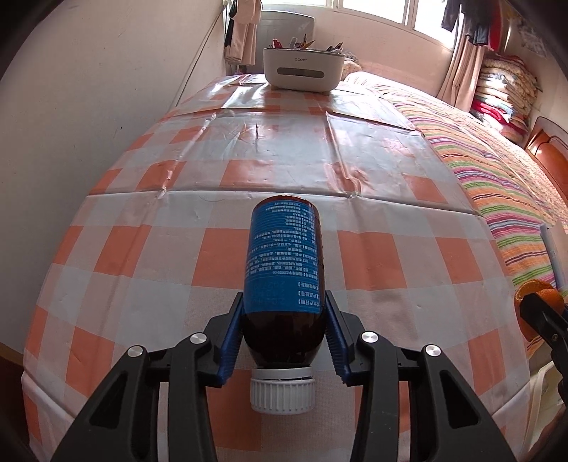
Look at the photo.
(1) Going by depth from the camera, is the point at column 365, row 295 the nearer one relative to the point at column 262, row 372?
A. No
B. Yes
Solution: A. No
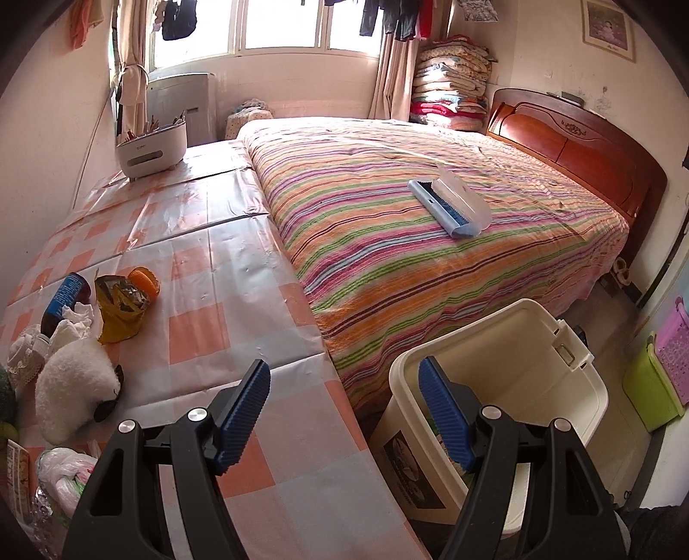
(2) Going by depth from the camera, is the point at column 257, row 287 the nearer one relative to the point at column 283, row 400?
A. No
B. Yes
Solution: A. No
